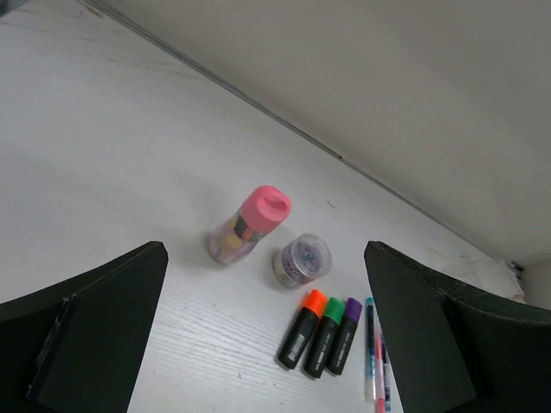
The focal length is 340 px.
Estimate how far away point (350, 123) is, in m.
0.606
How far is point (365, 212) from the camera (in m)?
0.616
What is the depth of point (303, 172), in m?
0.575
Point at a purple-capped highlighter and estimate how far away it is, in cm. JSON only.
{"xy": [353, 311], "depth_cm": 46.1}
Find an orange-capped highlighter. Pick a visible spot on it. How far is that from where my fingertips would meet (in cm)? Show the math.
Where the fingertips would meet: at (264, 248), depth: about 14.9 cm
Orange-capped highlighter: at (311, 313), depth: about 42.2 cm
Forward = object depth - fingertip depth = 42.2 - 14.9 = 27.3 cm
Right of the fingertips: about 4.8 cm
Down from the fingertips: about 11.2 cm
Distance = sqrt(forward^2 + right^2 + down^2) = sqrt(27.3^2 + 4.8^2 + 11.2^2) = 29.9 cm
